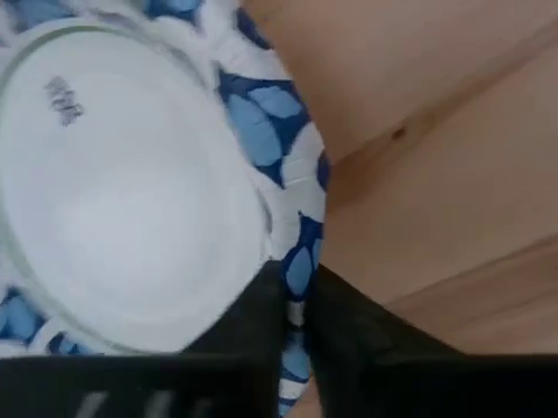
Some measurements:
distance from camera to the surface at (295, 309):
9.0cm
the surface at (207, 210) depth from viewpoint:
11.8cm
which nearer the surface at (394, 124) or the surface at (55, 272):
The surface at (394, 124)
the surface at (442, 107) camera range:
10.2cm
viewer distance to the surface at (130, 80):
11.3cm
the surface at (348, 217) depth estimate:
12.0cm
